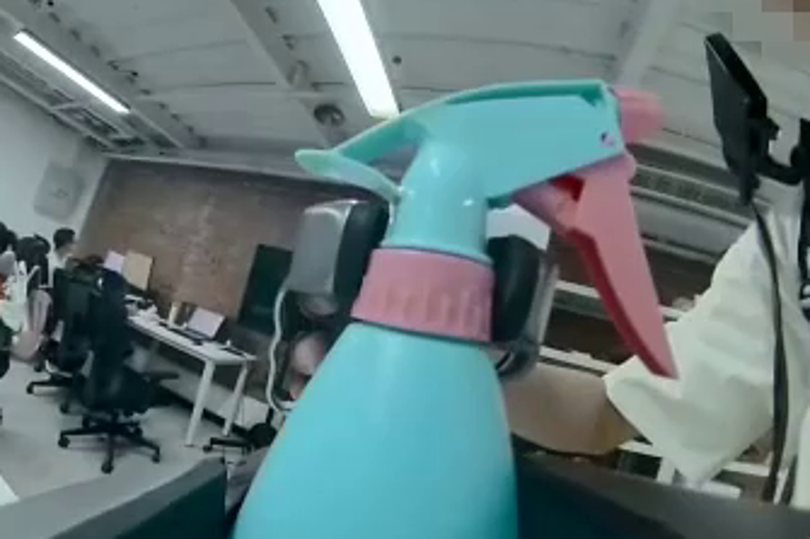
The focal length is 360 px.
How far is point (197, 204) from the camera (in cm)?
407.7
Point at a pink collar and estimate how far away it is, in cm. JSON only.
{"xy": [434, 293], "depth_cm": 7.5}
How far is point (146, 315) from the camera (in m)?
3.376
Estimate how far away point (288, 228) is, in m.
3.738
